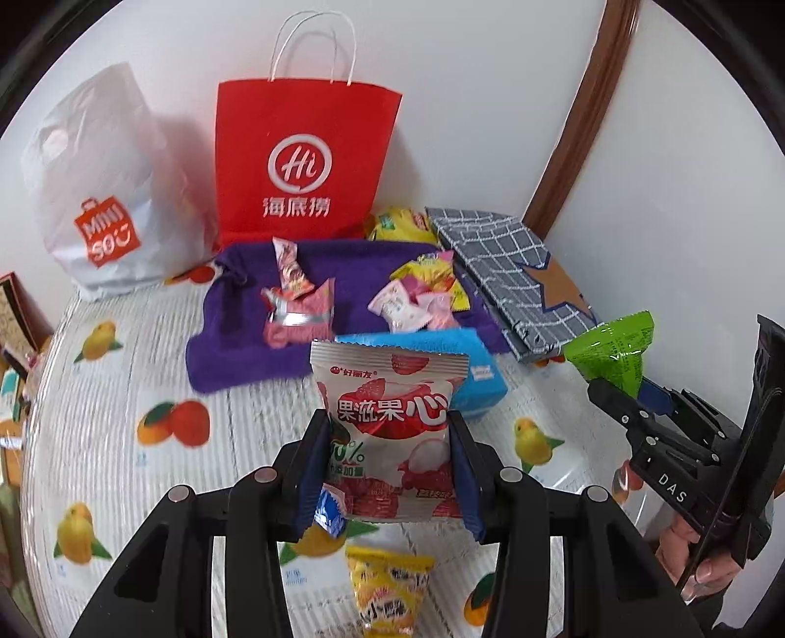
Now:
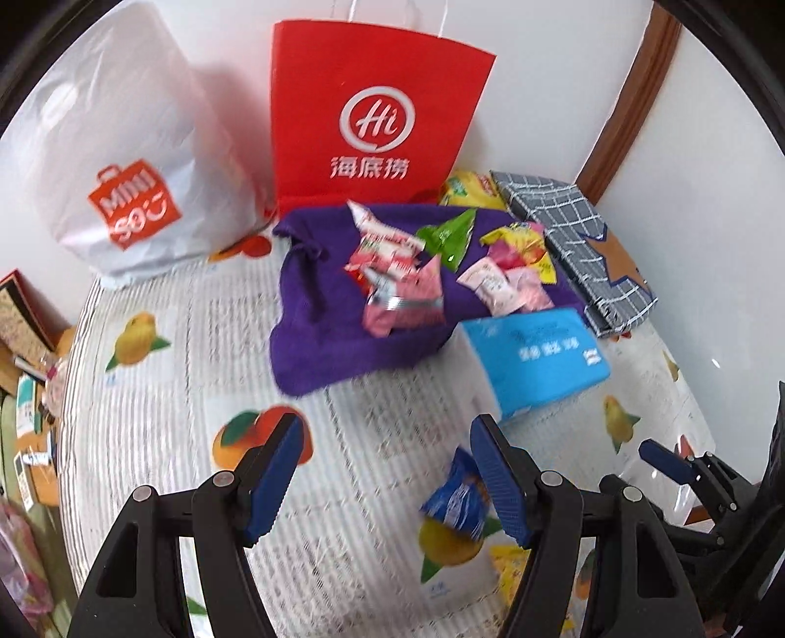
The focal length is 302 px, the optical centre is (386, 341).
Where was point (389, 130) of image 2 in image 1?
[310, 173]
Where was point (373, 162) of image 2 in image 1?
[298, 201]
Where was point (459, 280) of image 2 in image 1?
[370, 305]
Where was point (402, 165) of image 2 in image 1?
[324, 203]
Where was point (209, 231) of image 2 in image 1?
[162, 259]
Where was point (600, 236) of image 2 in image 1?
[541, 264]
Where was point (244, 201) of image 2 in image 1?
[193, 235]
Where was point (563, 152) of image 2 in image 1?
[508, 185]
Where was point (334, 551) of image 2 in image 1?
hidden
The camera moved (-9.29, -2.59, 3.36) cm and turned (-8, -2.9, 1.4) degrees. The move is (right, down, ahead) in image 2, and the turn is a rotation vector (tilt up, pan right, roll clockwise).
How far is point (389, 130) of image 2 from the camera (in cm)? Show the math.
Same point in image 1: (310, 173)
Lens distortion: too large to triangulate
Depth by eye ≈ 28.1 cm
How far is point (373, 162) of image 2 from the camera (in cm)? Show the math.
Same point in image 1: (298, 201)
Lens distortion: too large to triangulate
Depth by eye ≈ 31.4 cm
